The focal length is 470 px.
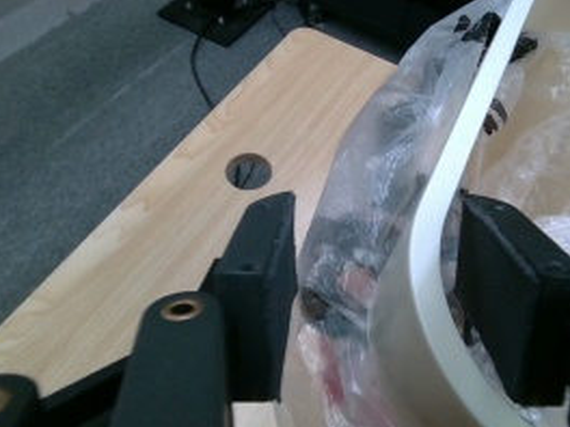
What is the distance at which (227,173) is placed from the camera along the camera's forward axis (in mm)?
508

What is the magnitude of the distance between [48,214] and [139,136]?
0.31 meters

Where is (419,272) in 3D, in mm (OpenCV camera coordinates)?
(23, 10, 77)

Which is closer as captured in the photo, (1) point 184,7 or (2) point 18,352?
(2) point 18,352

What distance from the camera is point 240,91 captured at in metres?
0.57

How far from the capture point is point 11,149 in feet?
4.37

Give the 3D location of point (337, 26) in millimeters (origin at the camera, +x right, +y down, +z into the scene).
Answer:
(184, -646, 1591)

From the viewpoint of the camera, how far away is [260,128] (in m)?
0.54

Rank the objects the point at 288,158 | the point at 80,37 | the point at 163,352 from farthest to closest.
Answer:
1. the point at 80,37
2. the point at 288,158
3. the point at 163,352

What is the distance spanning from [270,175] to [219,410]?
1.497ft

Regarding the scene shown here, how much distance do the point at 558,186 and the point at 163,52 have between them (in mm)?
1537

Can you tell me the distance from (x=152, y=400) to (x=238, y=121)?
19.93 inches

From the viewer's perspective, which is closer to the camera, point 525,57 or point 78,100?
point 525,57

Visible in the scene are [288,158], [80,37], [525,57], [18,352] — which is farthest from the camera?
[80,37]

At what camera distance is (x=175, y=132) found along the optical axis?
1375 mm

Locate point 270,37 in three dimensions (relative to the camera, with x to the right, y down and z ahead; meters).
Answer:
(-0.045, -0.603, 1.601)

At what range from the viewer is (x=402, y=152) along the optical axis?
13.6cm

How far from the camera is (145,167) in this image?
1310 millimetres

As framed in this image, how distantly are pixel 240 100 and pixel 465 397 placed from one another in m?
0.53

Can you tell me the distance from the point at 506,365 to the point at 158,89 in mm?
1502

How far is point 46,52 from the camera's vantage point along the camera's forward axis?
153.9 cm

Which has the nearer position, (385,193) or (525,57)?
(385,193)

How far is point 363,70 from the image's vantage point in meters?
0.60
